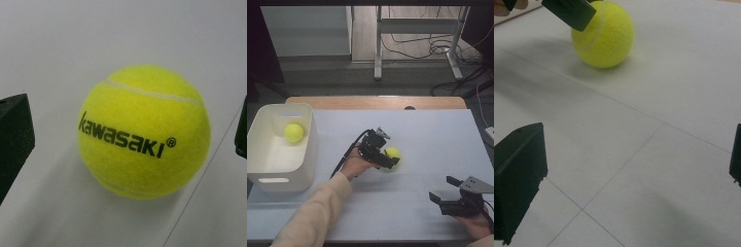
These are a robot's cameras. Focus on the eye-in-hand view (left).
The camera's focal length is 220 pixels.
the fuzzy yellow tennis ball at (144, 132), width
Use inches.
Roughly 2.3 inches
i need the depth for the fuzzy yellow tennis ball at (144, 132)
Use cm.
Roughly 8.5 centimetres
